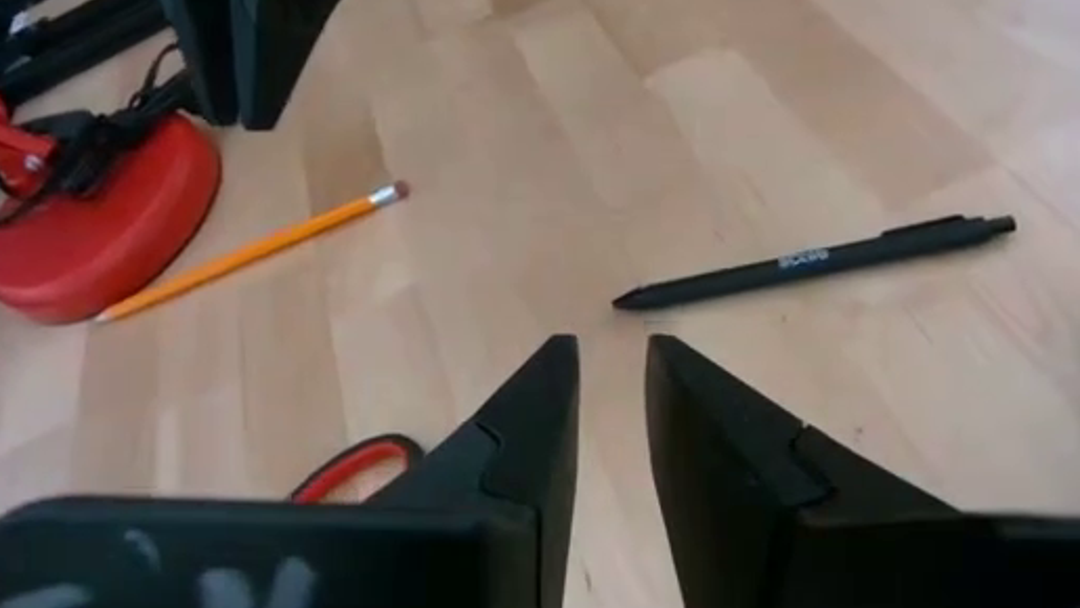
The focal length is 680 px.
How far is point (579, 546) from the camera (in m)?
0.230
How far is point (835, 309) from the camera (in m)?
0.250
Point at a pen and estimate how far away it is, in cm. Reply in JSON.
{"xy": [953, 233], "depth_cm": 24.5}
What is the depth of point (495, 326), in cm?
29.1
